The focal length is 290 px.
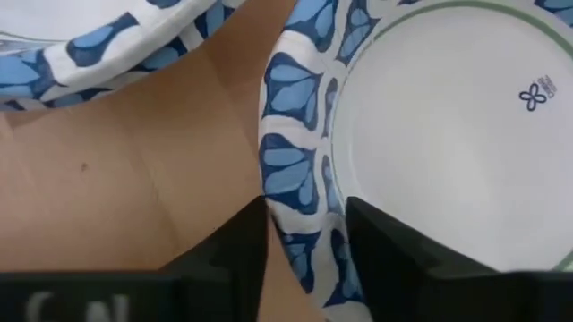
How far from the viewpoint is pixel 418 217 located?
4.97 inches

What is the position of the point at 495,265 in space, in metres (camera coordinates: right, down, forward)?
(0.092, 0.046, 0.127)

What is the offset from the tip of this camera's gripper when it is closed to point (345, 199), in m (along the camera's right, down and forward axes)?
(0.012, -0.004, 0.004)

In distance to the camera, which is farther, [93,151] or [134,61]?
[93,151]

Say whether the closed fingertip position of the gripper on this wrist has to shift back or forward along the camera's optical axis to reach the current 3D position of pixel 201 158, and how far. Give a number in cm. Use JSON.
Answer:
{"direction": "forward", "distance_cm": 2.6}

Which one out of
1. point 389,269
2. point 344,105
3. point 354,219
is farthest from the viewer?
point 344,105

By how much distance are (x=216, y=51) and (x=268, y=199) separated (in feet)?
0.276

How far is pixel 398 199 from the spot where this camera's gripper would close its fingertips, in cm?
4.1

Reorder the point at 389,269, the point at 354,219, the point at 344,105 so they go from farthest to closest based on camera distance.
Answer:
the point at 344,105 → the point at 354,219 → the point at 389,269

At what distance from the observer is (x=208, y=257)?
0.200 ft

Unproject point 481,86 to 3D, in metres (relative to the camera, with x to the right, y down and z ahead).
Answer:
(0.086, -0.033, 0.127)

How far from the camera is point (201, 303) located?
38 mm

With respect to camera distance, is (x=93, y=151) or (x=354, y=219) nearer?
(x=354, y=219)

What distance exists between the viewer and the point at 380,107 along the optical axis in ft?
0.403

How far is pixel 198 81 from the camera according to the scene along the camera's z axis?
0.134 m

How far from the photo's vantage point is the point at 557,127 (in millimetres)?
128

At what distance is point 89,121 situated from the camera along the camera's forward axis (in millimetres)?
133

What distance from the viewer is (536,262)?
12.8cm

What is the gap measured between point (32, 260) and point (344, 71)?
6.47 inches

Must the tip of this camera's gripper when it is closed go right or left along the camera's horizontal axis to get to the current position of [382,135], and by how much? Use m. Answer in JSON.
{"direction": "right", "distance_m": 0.030}

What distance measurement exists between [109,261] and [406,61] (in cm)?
16.2

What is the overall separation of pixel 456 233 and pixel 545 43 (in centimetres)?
9.3

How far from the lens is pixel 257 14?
134 mm

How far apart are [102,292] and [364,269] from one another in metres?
0.072

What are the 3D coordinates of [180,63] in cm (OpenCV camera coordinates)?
(-5.0, -4.5, 13.4)

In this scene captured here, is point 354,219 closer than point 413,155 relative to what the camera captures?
Yes

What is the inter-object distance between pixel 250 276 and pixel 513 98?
136 mm
